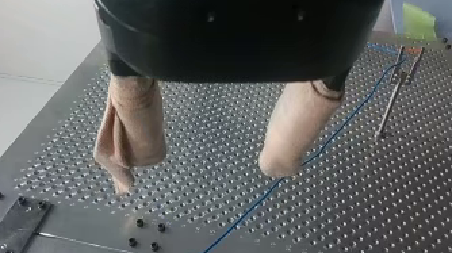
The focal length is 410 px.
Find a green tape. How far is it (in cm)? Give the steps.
Location: (420, 19)
Endpoints: (420, 8), (420, 38)
Size in the image = 38 - 8 = 30 px
Actual size ≈ 7.2 cm
Distance = focal length · actual size / size in the image = 410 · 7.2 / 30 = 98.4 cm
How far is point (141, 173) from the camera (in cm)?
63.4
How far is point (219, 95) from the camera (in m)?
0.79
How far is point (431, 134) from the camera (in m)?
0.71
